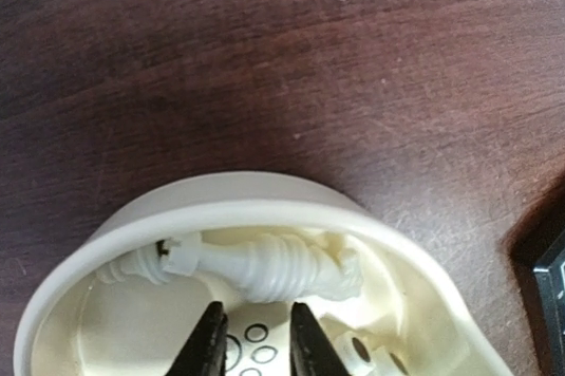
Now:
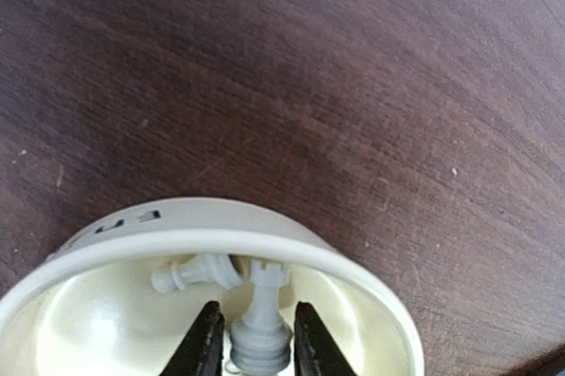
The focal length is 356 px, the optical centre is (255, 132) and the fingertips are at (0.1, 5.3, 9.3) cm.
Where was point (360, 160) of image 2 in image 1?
[221, 66]
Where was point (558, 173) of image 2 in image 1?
out of view
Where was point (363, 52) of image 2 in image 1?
out of view
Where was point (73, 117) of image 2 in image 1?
out of view
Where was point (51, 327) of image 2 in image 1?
out of view
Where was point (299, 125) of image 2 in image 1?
[139, 84]
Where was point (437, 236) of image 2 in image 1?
[374, 72]
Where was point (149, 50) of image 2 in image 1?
out of view
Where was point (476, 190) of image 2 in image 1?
out of view
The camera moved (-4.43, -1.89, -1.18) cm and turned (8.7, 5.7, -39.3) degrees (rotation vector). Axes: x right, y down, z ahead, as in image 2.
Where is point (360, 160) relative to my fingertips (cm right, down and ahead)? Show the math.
In image 1: (221, 66)
Lens distortion: small
With the camera's turn undone = (221, 66) rotated by (-8.7, -5.7, 39.3) degrees = (220, 98)
Disparity in x = 220 - 360 = -140 px
Pixels from centre = 220 - 255 = -35 px
Depth = (focal length × move right - pixels from centre × move ahead) / disparity = (356 × (-4.43) - (-35) × (-1.18)) / (-140) = (-1577.08 - 41.3) / (-140) = -1618.38 / (-140) = 11.6 cm
Right of the camera = (x - centre x) × depth / focal length = (360 - 255) × 11.6 / 356 = 3.4 cm
Down from the camera = (y - centre y) × depth / focal length = (160 - 132) × 11.6 / 356 = 0.9 cm
Offset = (right, down, depth) - fingertips = (3.4, 0.9, 11.6) - (0.1, 5.3, 9.3) = (3.3, -4.4, 2.3) cm
Between the fingers? no
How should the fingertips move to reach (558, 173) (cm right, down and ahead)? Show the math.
In image 1: out of view, so can't triangulate
Estimated depth ≈ 13.4 cm
Right of the camera ≈ 15.3 cm
Down from the camera ≈ 2.1 cm
Offset = (right, down, depth) - fingertips = (15.3, 2.1, 13.4) - (0.1, 5.3, 9.3) = (15.2, -3.2, 4.1) cm
Between the fingers? no
